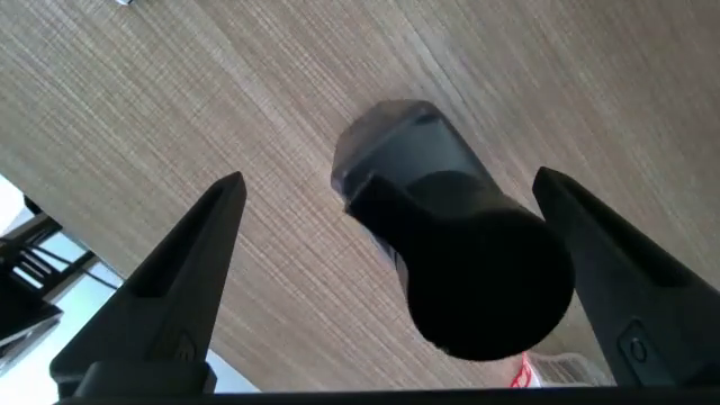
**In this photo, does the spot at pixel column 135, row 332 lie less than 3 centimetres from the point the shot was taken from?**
no

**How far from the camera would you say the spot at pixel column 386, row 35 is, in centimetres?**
17.9 centimetres

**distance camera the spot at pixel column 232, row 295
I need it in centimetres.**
20.9 centimetres

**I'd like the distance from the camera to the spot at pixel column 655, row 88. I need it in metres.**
0.192 metres

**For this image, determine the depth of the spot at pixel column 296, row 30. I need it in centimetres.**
17.6 centimetres

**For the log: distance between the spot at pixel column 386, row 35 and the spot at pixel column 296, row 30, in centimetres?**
4.4 centimetres

